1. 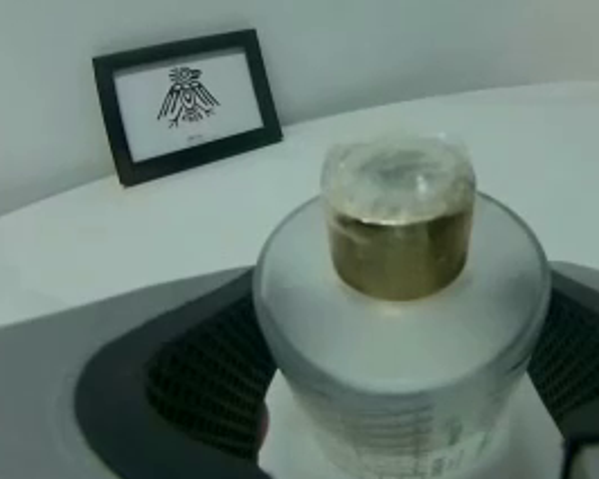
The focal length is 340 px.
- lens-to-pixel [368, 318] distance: 0.091 m.
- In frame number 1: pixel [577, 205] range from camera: 0.191 m.
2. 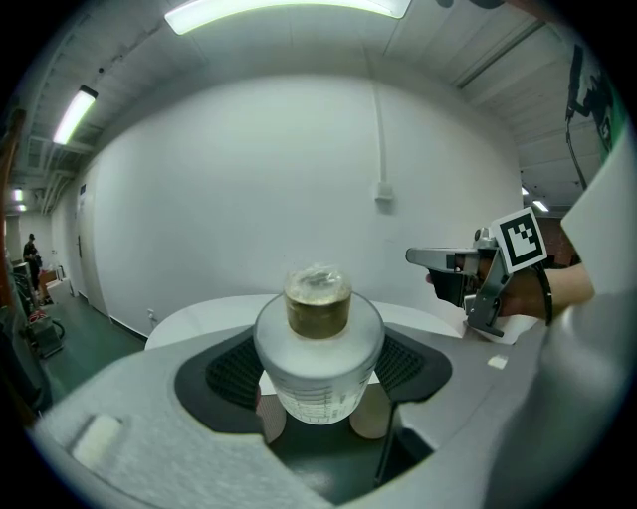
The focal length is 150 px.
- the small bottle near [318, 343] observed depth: 0.062 m.
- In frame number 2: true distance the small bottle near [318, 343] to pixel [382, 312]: 0.697 m.
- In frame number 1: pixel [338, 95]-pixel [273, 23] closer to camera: Pixel [273, 23].
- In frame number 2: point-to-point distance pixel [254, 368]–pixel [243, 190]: 0.864 m.
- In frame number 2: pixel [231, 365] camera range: 0.053 m.
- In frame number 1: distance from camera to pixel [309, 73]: 0.347 m.
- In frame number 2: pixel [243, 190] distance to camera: 0.732 m.
